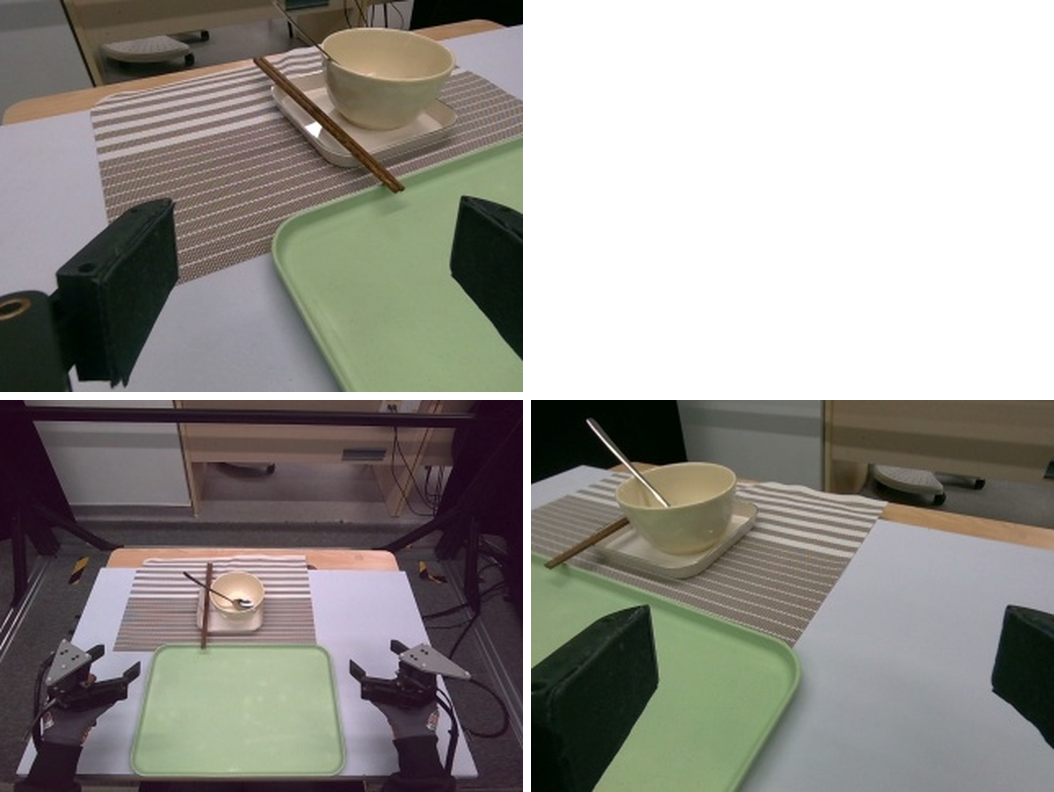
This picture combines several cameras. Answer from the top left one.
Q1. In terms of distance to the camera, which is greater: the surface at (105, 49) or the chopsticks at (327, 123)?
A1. The surface at (105, 49).

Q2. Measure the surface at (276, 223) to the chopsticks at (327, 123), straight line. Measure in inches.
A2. Approximately 4.3 inches.

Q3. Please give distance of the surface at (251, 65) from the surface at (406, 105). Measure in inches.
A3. Approximately 9.4 inches.

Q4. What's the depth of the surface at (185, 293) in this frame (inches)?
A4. Approximately 8.8 inches.

